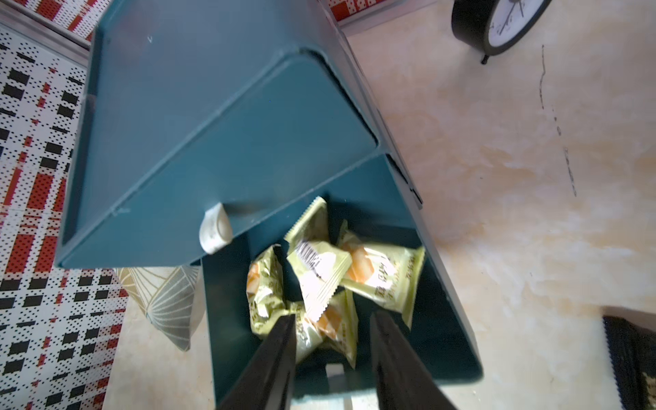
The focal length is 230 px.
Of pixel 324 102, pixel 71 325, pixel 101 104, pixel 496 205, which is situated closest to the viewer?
pixel 324 102

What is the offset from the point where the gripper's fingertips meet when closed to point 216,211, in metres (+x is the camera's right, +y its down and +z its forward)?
(-0.058, -0.046, 0.022)

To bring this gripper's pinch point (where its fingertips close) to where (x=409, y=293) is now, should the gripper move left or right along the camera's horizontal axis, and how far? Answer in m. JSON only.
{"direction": "right", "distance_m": 0.054}

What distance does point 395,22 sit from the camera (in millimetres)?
325

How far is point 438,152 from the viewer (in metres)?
0.260

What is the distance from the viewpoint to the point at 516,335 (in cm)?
19.8

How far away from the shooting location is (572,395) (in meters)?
0.176

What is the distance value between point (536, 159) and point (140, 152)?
305 millimetres

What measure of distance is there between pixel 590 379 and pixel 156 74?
1.146ft

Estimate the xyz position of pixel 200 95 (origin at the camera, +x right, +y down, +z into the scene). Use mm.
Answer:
(-52, -40, 92)

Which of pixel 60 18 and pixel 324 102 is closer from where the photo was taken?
pixel 324 102

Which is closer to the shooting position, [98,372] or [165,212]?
[165,212]

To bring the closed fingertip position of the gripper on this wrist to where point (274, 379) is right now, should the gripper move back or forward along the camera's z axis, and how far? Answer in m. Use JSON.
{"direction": "back", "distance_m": 0.028}

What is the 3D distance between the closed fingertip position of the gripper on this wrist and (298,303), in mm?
113

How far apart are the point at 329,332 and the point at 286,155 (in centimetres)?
12.6

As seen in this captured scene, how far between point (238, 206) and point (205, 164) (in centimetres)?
3.8

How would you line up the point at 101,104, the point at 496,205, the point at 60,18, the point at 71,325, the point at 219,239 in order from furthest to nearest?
1. the point at 71,325
2. the point at 60,18
3. the point at 496,205
4. the point at 101,104
5. the point at 219,239

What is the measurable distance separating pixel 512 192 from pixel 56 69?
0.844 meters

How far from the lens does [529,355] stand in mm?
191

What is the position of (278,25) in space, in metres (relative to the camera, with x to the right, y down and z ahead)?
(-0.016, -0.052, 0.072)

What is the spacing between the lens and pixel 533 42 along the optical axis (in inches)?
9.27

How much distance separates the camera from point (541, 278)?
197 mm

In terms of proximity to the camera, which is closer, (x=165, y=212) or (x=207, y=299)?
(x=165, y=212)

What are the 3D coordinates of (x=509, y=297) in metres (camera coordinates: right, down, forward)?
(0.161, 0.079, 0.205)

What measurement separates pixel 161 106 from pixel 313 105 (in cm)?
7.9

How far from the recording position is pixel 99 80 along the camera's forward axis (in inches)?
6.98

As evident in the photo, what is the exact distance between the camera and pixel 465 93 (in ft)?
0.847
